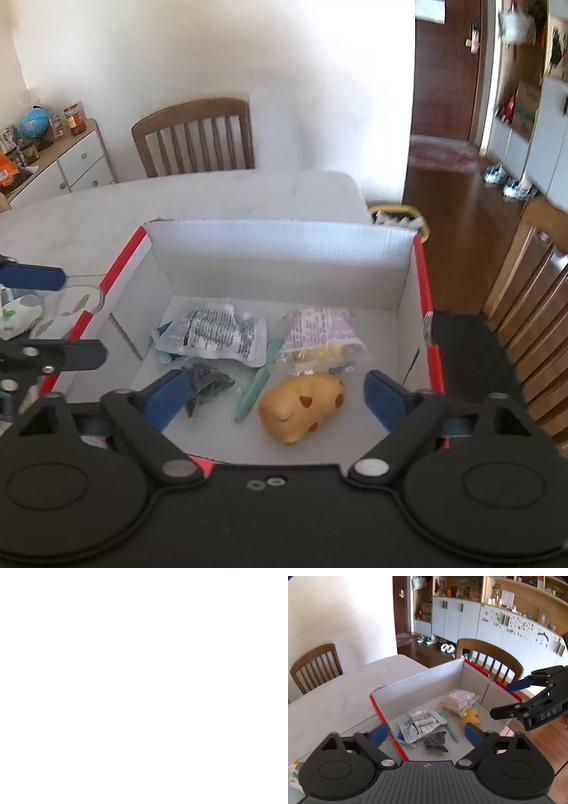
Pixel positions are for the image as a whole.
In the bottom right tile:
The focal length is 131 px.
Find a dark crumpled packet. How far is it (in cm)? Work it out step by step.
Position in the image: (435, 741)
Endpoints: (423, 743), (445, 741)
Span in pixels = √((445 − 423)² + (743 − 741)²) = 22 px
Real span ≈ 4.7 cm
Distance = focal length × real span ÷ span in pixels = 131 × 4.7 ÷ 22 = 28.0 cm
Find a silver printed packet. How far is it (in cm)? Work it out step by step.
Position in the image: (421, 723)
Endpoints: (414, 711), (427, 733)
Span in pixels = √((427 − 414)² + (733 − 711)²) = 26 px
Real span ≈ 6.1 cm
Distance = focal length × real span ÷ span in pixels = 131 × 6.1 ÷ 26 = 30.7 cm
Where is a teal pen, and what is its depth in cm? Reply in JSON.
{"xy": [449, 728], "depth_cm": 31.0}
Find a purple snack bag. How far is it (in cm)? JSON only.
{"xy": [457, 700], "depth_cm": 30.7}
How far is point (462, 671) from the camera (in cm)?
39.2
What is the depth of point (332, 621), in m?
0.719
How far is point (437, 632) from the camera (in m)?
2.355
